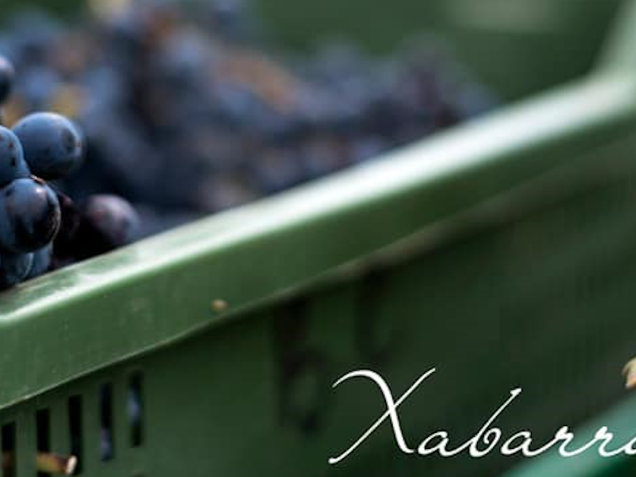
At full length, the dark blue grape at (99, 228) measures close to 0.019 metres.
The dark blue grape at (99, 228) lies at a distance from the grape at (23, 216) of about 0.047 metres.
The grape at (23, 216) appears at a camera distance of 0.396 metres.
